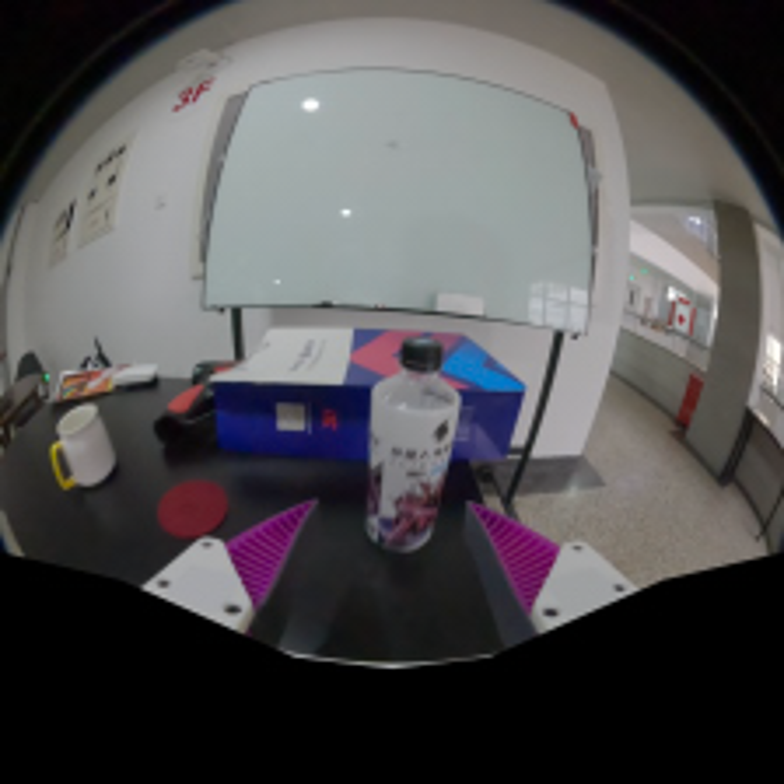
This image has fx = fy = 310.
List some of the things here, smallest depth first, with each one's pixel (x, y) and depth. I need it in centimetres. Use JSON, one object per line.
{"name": "clear plastic bottle", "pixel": [414, 414], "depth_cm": 20.8}
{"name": "red round coaster", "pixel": [190, 509], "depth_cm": 26.1}
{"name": "blue cardboard box", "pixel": [306, 393], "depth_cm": 36.8}
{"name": "black red game controller", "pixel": [190, 411], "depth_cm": 37.9}
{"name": "whiteboard", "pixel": [397, 190], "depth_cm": 71.5}

